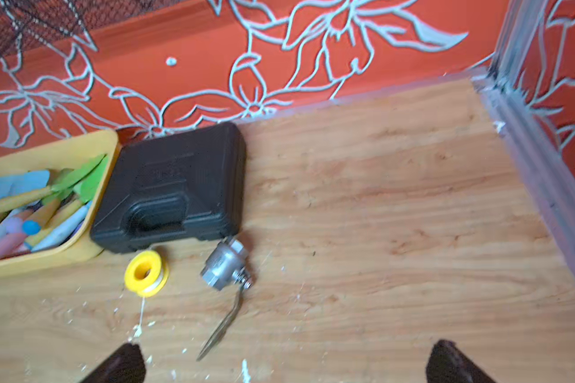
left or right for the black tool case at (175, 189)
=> left
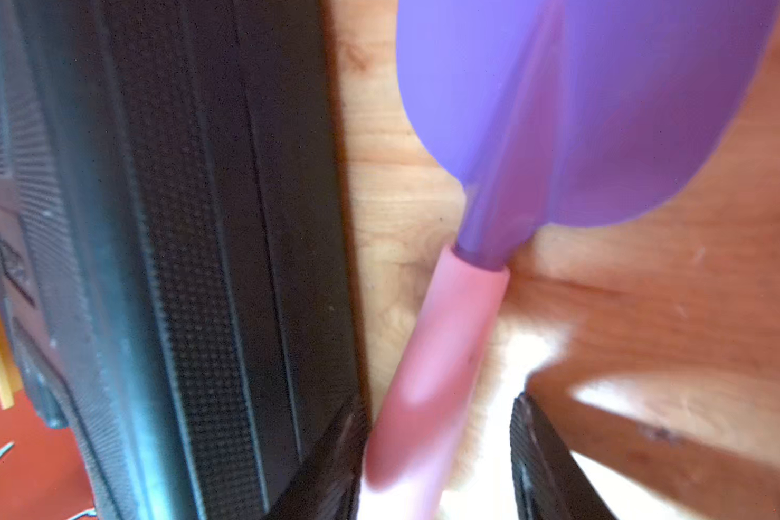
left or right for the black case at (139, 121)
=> left
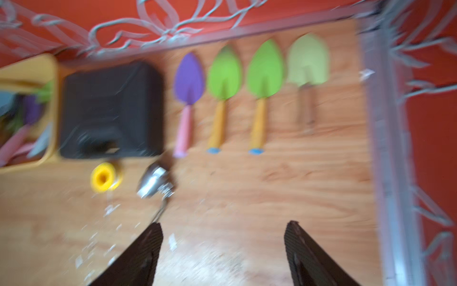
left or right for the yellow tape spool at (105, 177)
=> left
